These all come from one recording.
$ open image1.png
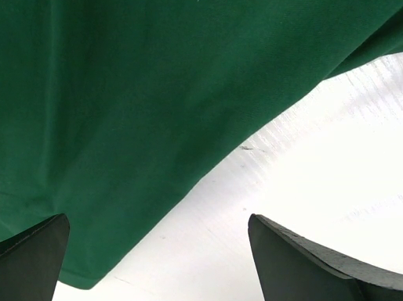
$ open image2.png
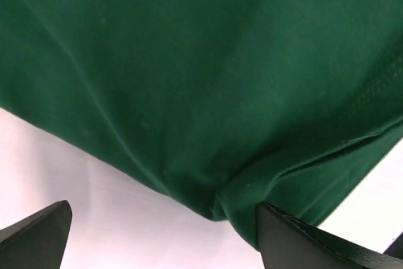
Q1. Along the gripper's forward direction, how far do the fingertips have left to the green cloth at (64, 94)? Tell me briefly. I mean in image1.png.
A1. 2.8 inches from the fingertips.

